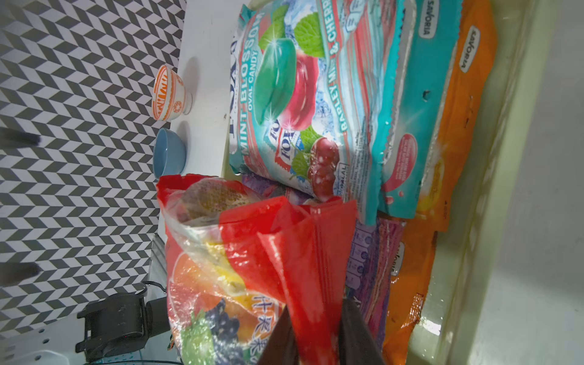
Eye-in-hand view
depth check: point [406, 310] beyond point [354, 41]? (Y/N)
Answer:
Y.
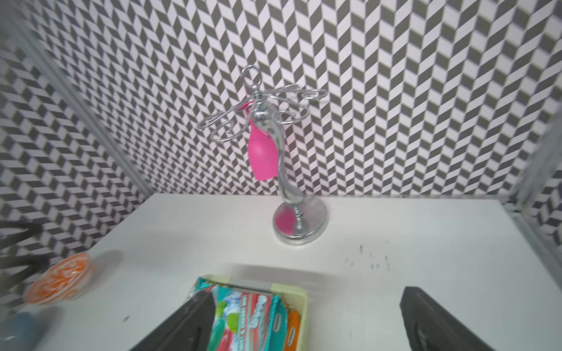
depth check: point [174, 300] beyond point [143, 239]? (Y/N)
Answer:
N.
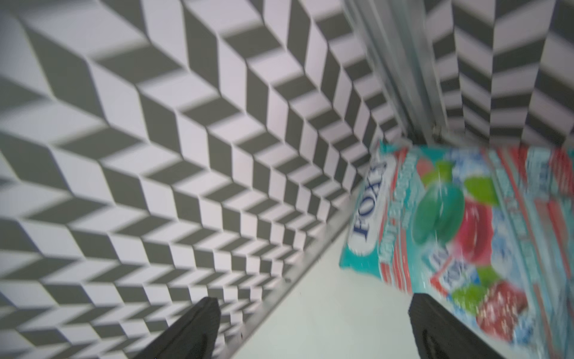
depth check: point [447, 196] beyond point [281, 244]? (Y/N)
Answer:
N.
